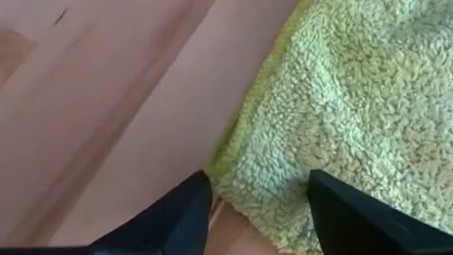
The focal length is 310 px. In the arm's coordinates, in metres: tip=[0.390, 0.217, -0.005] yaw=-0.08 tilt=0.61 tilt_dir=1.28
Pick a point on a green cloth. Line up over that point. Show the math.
Green cloth: at (385, 104)
Going straight down, the gripper lands at: (258, 183)
Offset right in the image ≈ 0.052 m
Offset up in the image ≈ 0.032 m
Image right, in the arm's axes = (cos(yaw), sin(yaw)) = (cos(-0.08), sin(-0.08)) = (0.997, -0.080)
Image up, in the arm's axes = (-sin(yaw), cos(yaw)) = (0.080, 0.997)
Move = offset right × image right + offset up × image up = 0.052 × (0.997, -0.080) + 0.032 × (0.080, 0.997) = (0.054, 0.028) m
New position = tip + move = (0.390, 0.217) + (0.054, 0.028) = (0.444, 0.245) m
Length of the move = √(0.054² + 0.028²) = 0.061 m
Already lined up (within 0.02 m)? 0.061 ≥ 0.02, so no
